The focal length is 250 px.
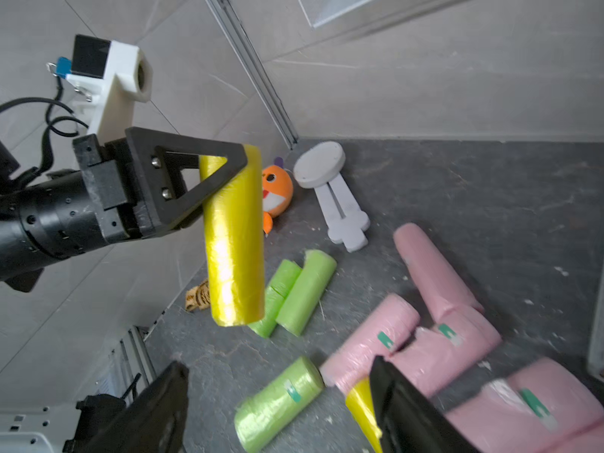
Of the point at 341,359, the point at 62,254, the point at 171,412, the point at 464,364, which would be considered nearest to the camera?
the point at 171,412

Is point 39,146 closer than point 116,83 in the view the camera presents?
No

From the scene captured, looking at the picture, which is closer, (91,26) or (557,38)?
(557,38)

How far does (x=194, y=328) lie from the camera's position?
541mm

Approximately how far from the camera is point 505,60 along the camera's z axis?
0.407 meters

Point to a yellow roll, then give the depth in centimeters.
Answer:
(236, 243), 18.8 centimeters

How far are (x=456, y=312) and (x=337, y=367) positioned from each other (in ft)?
0.505

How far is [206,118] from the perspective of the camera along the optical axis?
26.94 inches

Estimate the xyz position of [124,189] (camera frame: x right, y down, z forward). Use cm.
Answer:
(-10.9, -2.1, 14.8)

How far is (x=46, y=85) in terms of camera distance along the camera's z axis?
45.8 centimetres

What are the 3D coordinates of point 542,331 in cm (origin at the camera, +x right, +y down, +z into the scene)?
(26.4, 10.8, 30.0)

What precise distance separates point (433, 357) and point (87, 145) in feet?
1.163

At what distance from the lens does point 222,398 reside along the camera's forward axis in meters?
0.420

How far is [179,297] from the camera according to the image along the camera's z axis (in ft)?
2.067

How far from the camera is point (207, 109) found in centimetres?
67.9

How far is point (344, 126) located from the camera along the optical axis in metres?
0.705

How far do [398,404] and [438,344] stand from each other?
0.258 meters

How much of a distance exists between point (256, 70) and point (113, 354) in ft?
2.672
